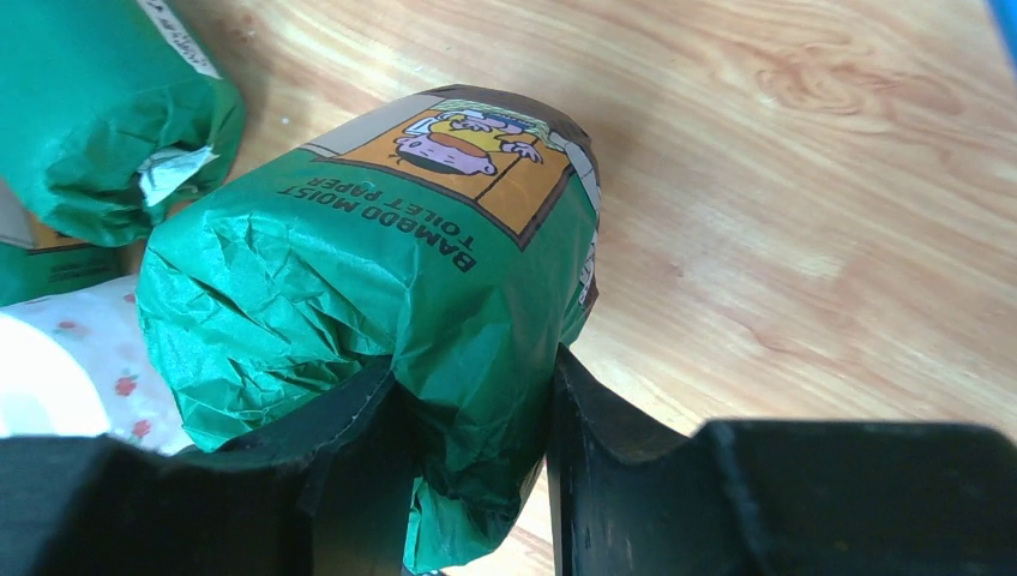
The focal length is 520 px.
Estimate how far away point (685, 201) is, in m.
0.256
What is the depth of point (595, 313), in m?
0.283
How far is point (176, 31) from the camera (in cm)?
25.6
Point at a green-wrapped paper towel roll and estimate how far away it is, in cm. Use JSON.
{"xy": [401, 243], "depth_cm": 10.4}
